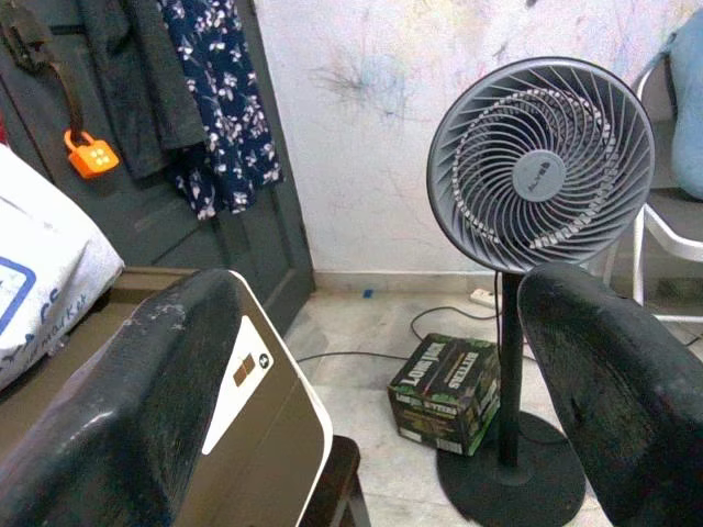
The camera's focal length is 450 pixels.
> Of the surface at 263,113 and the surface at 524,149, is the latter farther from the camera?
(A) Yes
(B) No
B
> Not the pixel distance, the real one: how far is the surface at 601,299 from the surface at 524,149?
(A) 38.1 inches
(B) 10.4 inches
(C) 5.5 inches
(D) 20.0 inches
D
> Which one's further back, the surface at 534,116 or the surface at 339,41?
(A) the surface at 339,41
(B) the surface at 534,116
A
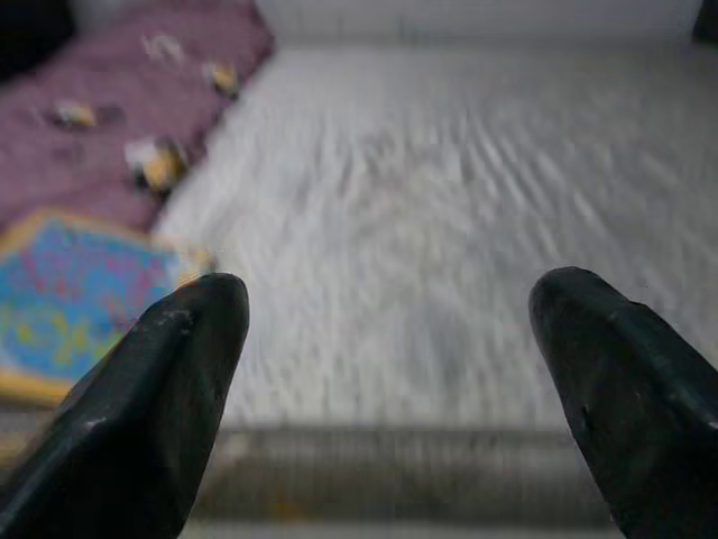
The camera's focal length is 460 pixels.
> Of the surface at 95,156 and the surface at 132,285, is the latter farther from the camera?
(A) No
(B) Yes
A
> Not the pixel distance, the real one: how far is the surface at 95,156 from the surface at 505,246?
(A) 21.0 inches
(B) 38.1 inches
A
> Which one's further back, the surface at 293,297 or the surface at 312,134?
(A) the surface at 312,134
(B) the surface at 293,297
A
